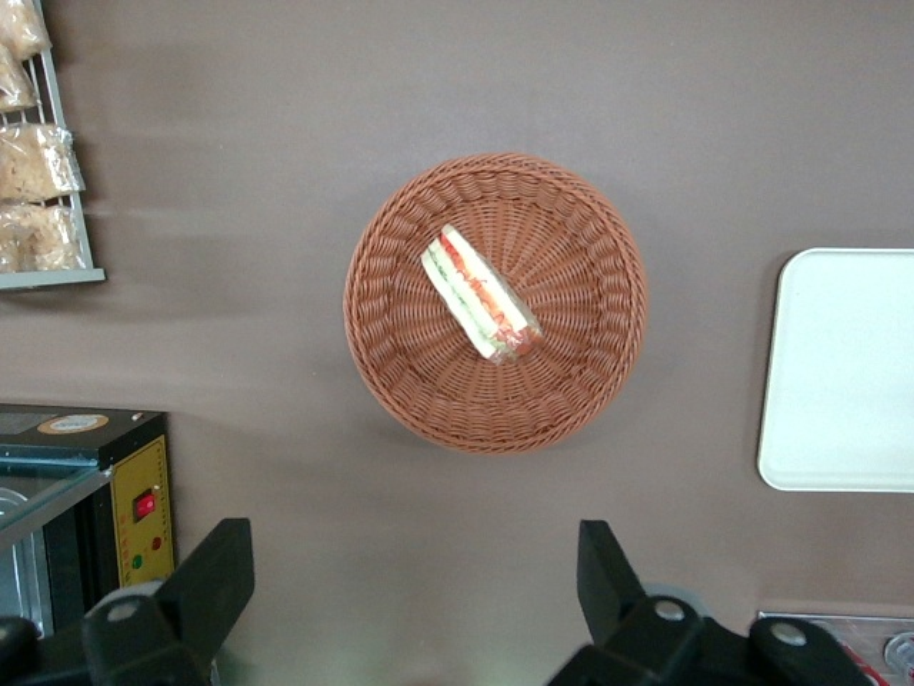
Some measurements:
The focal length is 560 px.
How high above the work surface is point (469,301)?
around 10.5 centimetres
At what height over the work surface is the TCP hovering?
around 44.1 centimetres
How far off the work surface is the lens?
around 59.1 centimetres
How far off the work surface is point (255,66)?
around 0.0 centimetres
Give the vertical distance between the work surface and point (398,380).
around 3.2 centimetres
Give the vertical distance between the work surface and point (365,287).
around 4.5 centimetres
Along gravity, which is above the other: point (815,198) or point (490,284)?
point (490,284)
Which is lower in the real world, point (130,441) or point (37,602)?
point (130,441)
